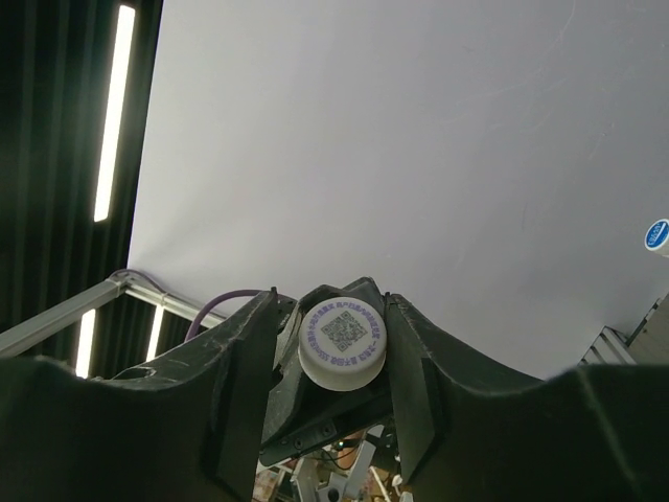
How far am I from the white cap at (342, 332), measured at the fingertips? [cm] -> about 1.8 centimetres
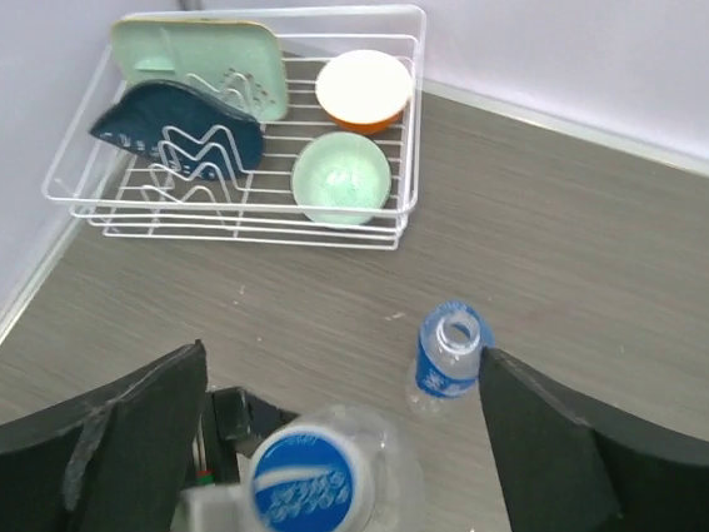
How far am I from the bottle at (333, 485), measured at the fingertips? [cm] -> about 4.4 centimetres
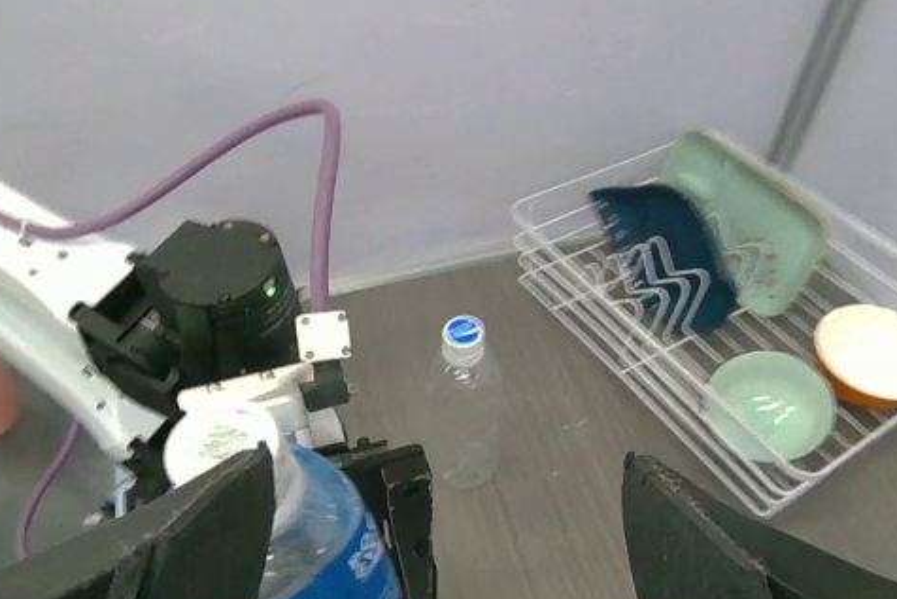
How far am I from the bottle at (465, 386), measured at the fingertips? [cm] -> about 43.2 centimetres
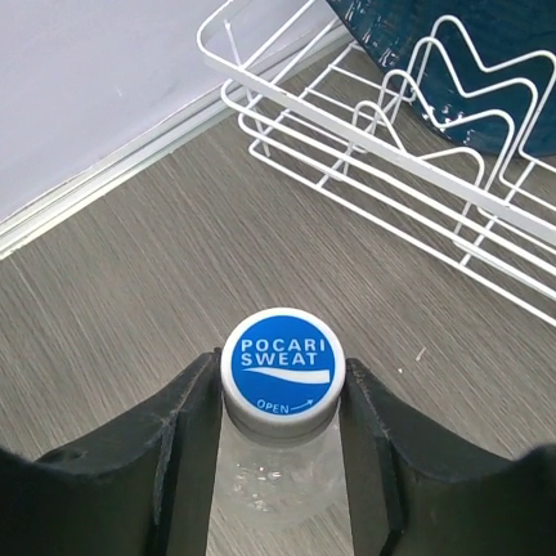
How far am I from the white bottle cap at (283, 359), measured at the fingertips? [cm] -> about 2.6 centimetres
